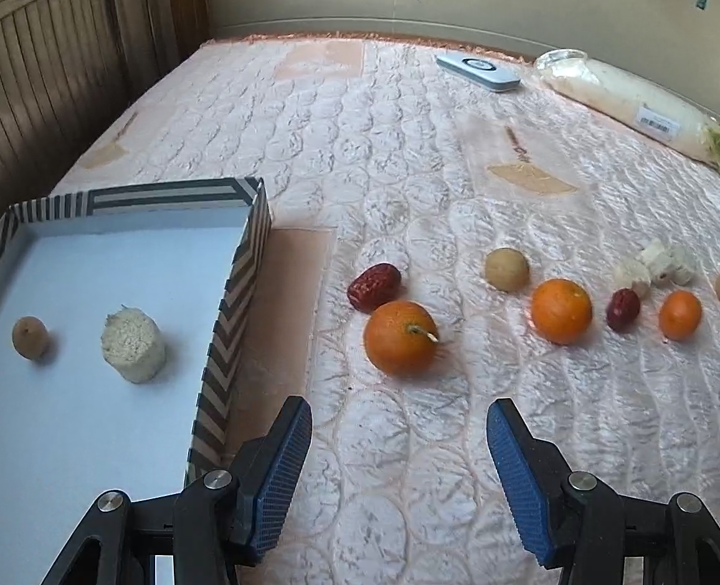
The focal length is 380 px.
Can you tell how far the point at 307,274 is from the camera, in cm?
around 20.6 centimeters
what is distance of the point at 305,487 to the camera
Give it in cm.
around 14.0 centimeters
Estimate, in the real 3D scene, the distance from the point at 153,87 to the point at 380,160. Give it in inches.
around 13.9 inches
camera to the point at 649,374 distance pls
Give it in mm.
around 170 millimeters
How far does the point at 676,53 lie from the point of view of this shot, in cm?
around 51.2 centimeters
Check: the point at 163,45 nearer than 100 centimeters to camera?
yes
